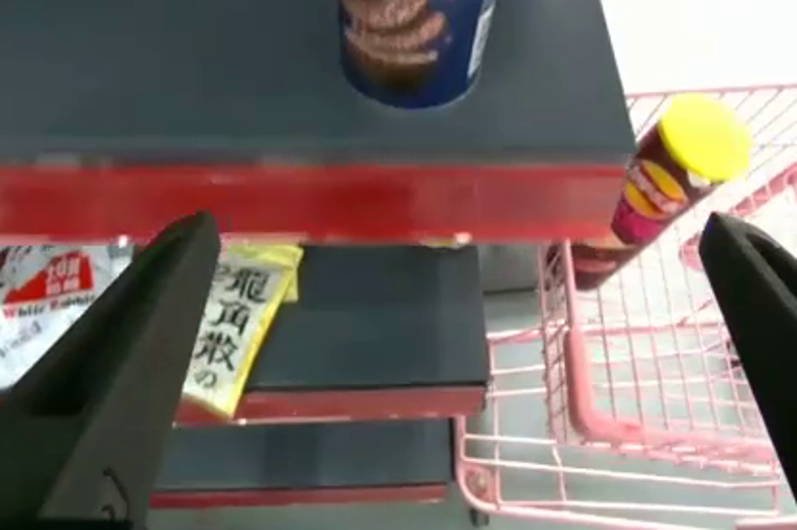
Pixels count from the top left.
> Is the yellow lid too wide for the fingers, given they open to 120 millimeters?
No
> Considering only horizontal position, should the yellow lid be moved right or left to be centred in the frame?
left
